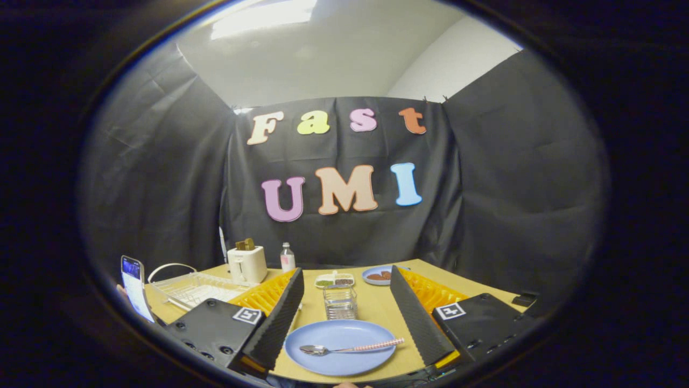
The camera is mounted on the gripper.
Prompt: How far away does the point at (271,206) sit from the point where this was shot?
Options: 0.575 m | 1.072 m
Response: 1.072 m

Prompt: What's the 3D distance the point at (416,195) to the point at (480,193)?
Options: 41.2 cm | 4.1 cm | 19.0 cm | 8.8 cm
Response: 41.2 cm

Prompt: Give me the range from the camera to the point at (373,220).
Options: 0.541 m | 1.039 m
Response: 1.039 m

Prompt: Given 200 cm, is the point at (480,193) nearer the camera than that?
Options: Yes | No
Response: Yes

